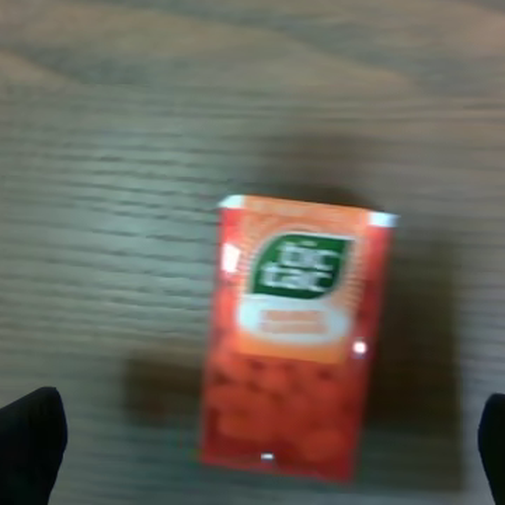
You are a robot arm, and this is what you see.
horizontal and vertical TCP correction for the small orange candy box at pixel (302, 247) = right by 1 cm, up by 3 cm
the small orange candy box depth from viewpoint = 10 cm
